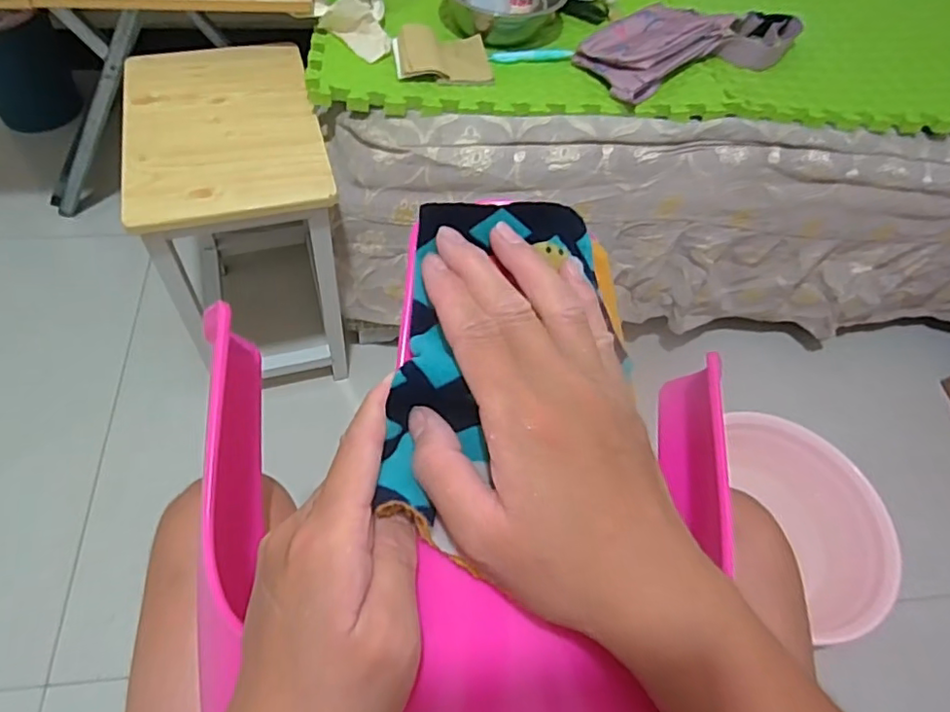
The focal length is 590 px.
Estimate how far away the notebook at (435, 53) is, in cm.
81.5
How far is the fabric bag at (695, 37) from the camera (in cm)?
89.2
